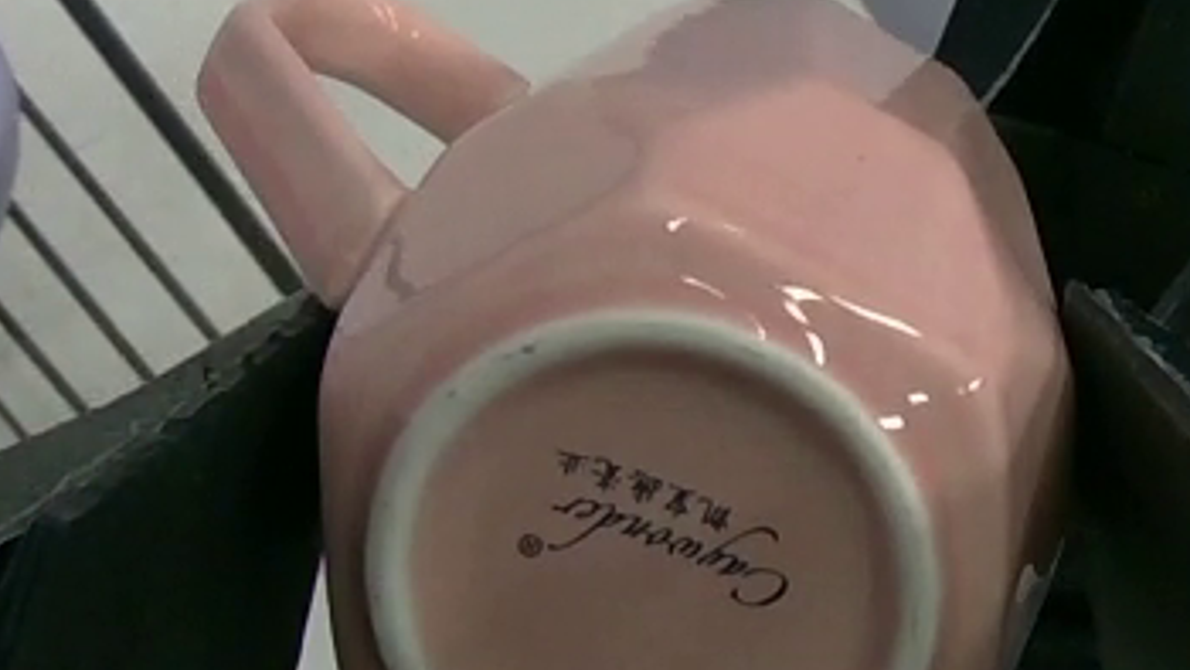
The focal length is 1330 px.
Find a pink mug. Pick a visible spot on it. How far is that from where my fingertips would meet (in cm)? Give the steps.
Where the fingertips would meet: at (699, 393), depth ≈ 14.8 cm
Pink mug: at (695, 382), depth ≈ 10.0 cm
Forward = object depth - fingertip depth = 10.0 - 14.8 = -4.8 cm
Right of the fingertips ≈ 0.2 cm
Down from the fingertips ≈ -0.9 cm
Straight-line distance = √(forward² + right² + down²) = √((-4.8)² + 0.2² + (-0.9)²) = 4.9 cm
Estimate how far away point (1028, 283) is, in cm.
12.5
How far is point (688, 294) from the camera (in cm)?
10.0
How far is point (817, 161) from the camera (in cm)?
11.6
